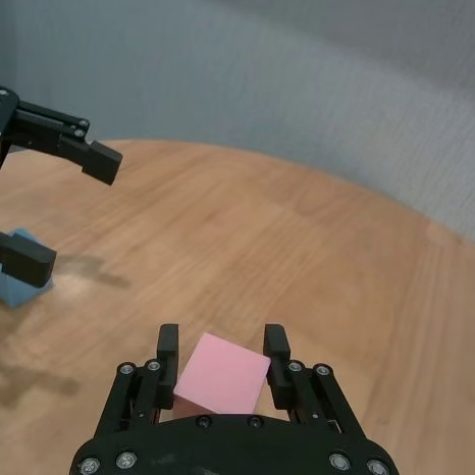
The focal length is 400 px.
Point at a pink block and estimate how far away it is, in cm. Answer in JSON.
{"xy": [222, 377], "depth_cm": 14.3}
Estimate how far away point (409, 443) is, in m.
0.216
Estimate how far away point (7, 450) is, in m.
0.182
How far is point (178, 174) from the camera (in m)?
0.402
